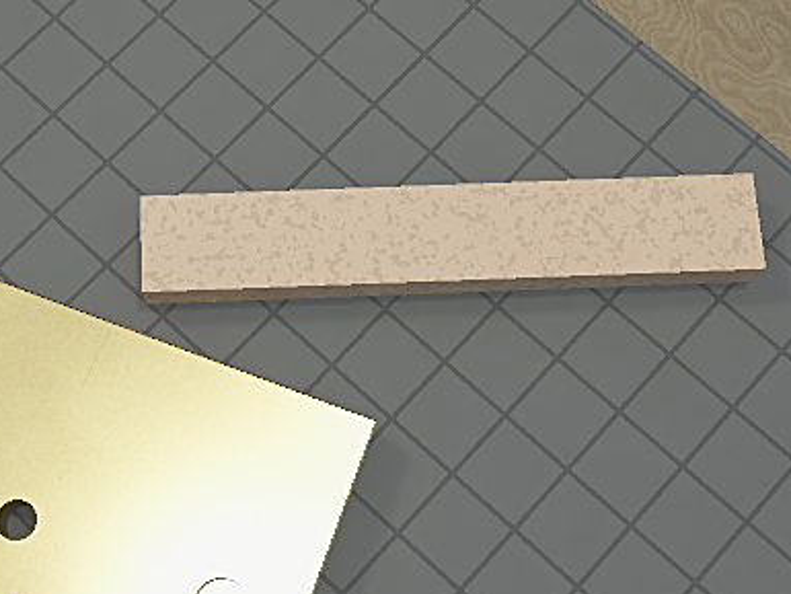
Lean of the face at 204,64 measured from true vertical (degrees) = 90°
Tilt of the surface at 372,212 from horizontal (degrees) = 0°
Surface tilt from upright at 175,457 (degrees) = 90°
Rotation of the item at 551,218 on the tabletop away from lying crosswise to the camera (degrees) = 4°
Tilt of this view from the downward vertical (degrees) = 18°
